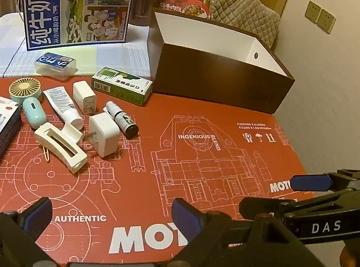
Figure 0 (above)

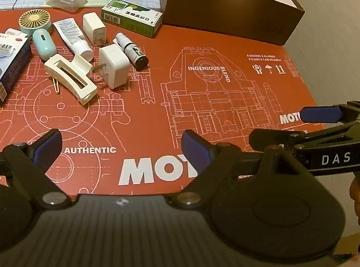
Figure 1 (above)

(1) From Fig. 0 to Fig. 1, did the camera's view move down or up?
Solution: down
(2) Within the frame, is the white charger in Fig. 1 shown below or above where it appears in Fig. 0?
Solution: above
